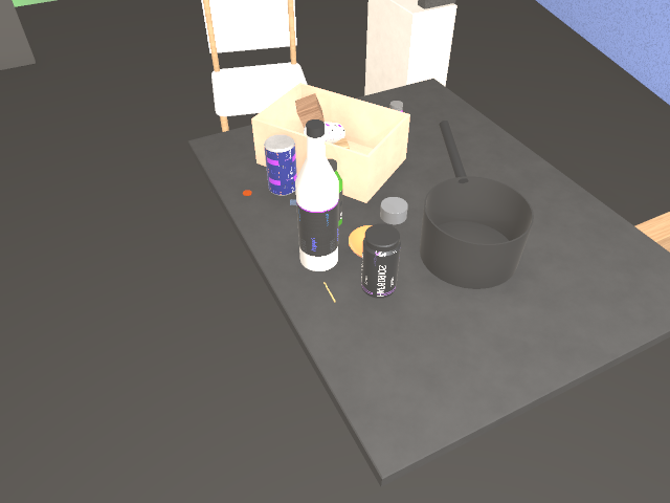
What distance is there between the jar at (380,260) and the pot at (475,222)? It comes to 32 cm.
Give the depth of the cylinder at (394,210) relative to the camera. About 117 cm from the camera.
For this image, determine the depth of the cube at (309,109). The camera is 127 cm from the cube at (309,109).
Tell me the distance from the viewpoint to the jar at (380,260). Roughly 96 cm from the viewpoint.
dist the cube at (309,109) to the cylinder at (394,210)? ~31 cm
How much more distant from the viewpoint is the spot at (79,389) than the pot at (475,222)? I'd say 80 cm.
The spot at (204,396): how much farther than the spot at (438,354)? 101 cm behind.
